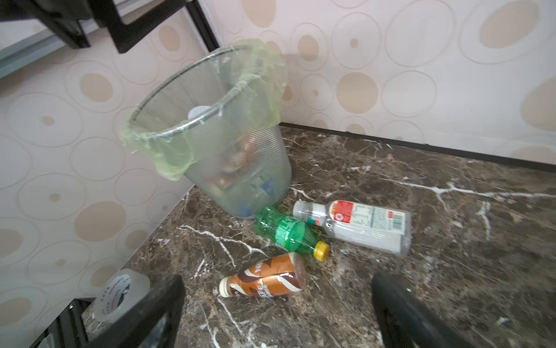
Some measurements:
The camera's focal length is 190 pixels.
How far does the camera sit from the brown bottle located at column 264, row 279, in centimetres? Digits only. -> 32.6
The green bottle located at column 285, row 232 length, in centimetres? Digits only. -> 15.6
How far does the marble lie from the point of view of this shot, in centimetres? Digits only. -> 32.3
